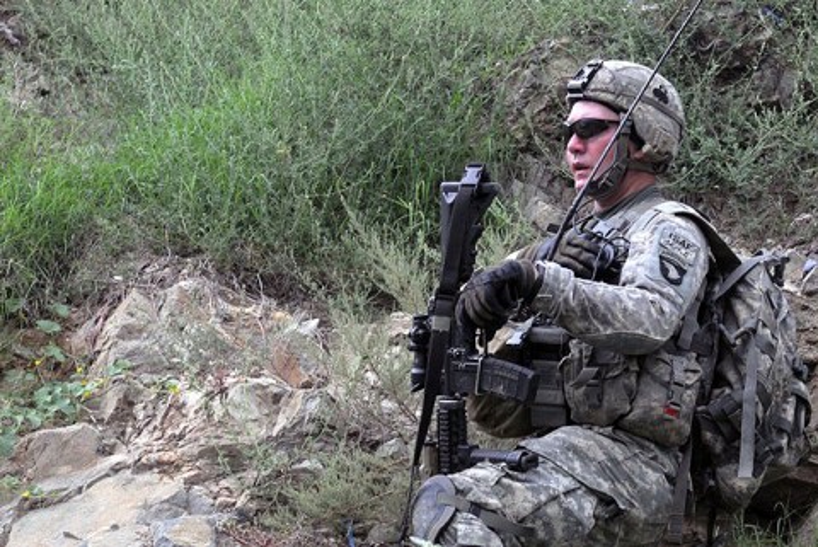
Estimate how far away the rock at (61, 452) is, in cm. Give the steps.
Edge pixels: (12, 461), (101, 436)
Actual size ≈ 34.7 cm
Size in pixels = √((101 - 12)² + (461 - 436)²) = 92 px
Focal length ≈ 1320 px
Distance from the camera = focal length × actual size / size in pixels = 1320 × 34.7 / 92 = 497.9 cm
